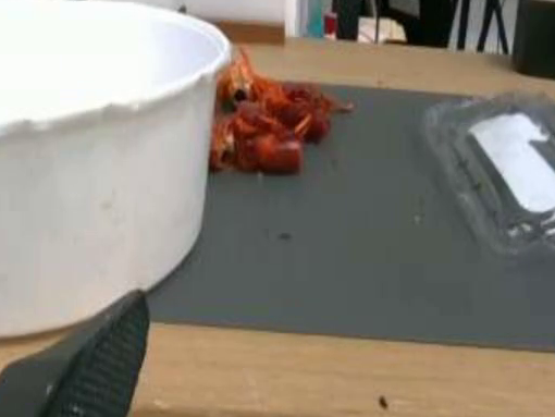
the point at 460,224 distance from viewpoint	14.5 in
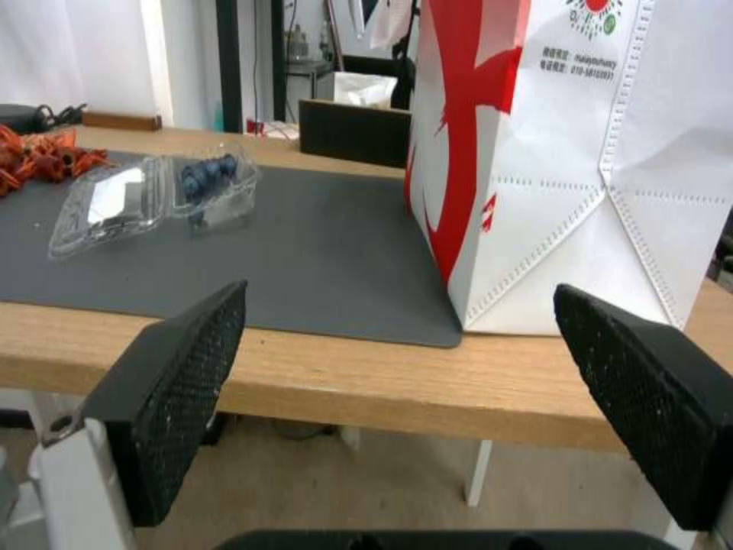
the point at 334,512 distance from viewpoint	41.5 in
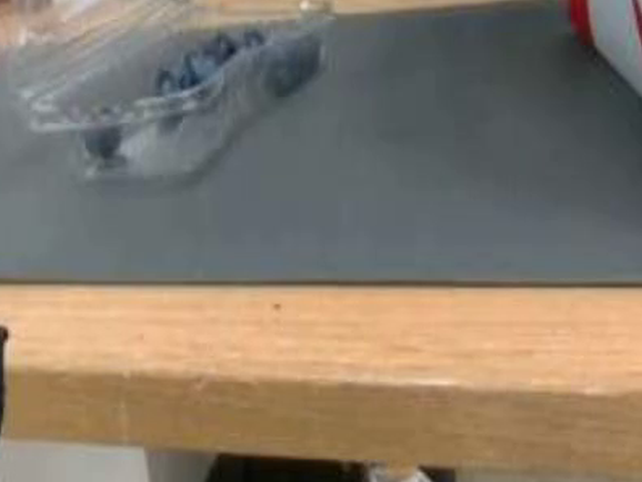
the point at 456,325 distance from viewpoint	9.6 in
